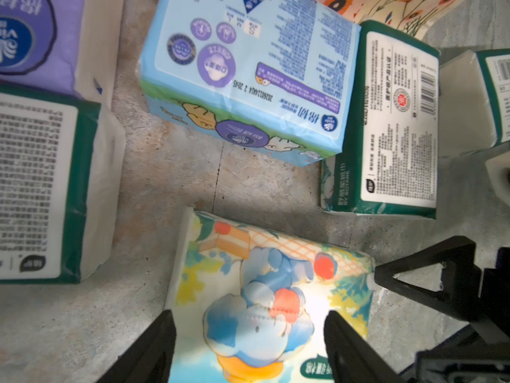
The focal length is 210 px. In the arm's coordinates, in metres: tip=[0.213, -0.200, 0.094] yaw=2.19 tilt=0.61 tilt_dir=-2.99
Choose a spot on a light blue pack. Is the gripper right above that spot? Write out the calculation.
Light blue pack: at (245, 76)
Where the gripper would land: (232, 289)
Error right in the picture ≈ 0.006 m
Error up in the picture ≈ 0.121 m
Picture right, in the arm's axes = (cos(yaw), sin(yaw)) = (cos(2.19), sin(2.19)) = (-0.580, 0.814)
Picture up, in the arm's axes = (-sin(yaw), cos(yaw)) = (-0.814, -0.580)
Move = error right × picture right + error up × picture up = 0.006 × (-0.580, 0.814) + 0.121 × (-0.814, -0.580) = (-0.102, -0.065) m
Goal = tip + move = (0.213, -0.200) + (-0.102, -0.065) = (0.111, -0.265) m
Distance to move = √((-0.102)² + (-0.065)²) = 0.121 m
Lined up (within 0.02 m)? 0.121 ≥ 0.02, so no
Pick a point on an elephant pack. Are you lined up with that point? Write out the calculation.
Elephant pack: at (265, 298)
Where the gripper would land: (232, 289)
Error right in the picture ≈ 0.021 m
Error up in the picture ≈ -0.007 m
Picture right, in the arm's axes = (cos(yaw), sin(yaw)) = (cos(2.19), sin(2.19)) = (-0.580, 0.814)
Picture up, in the arm's axes = (-sin(yaw), cos(yaw)) = (-0.814, -0.580)
Move = error right × picture right + error up × picture up = 0.021 × (-0.580, 0.814) + (-0.007) × (-0.814, -0.580) = (-0.006, 0.021) m
Goal = tip + move = (0.213, -0.200) + (-0.006, 0.021) = (0.207, -0.179) m
Distance to move = √((-0.006)² + 0.021²) = 0.022 m
Lined up (within 0.02 m)? 0.022 ≥ 0.02, so no
